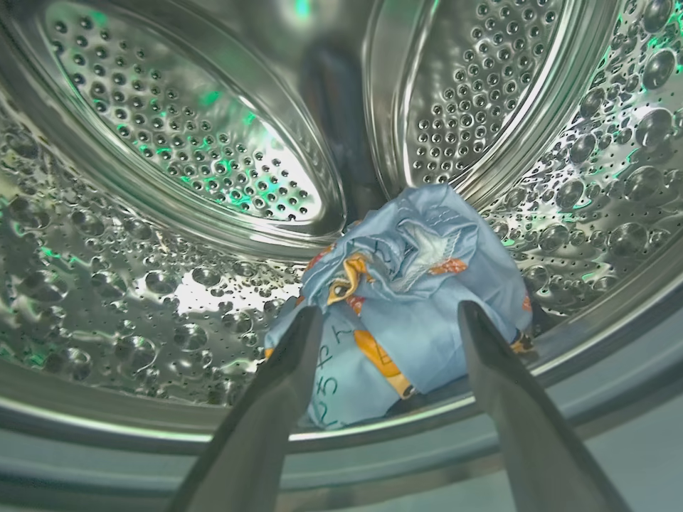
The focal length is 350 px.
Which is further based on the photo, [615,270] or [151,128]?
[151,128]

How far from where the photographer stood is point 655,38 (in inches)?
8.28

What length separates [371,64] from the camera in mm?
296

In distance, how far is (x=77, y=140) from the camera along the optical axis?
0.337m

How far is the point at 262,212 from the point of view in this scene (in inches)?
15.87

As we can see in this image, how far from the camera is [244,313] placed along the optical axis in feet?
1.091

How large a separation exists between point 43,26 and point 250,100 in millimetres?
160

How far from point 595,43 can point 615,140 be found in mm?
94

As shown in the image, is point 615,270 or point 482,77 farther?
point 482,77

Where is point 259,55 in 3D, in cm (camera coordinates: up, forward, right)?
(16.4, 30.1, -6.6)

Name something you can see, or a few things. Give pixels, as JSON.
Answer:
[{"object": "clothes", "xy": [427, 270]}]

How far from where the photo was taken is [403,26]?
0.279 meters

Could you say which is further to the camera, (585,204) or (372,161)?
(372,161)

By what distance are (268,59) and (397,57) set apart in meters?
0.106

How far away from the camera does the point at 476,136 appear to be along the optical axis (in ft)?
1.129

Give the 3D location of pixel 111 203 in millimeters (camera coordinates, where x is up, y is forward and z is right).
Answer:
(48, 343, -208)

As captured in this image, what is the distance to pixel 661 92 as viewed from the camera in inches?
8.15

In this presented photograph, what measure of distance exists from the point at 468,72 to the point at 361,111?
0.340 feet
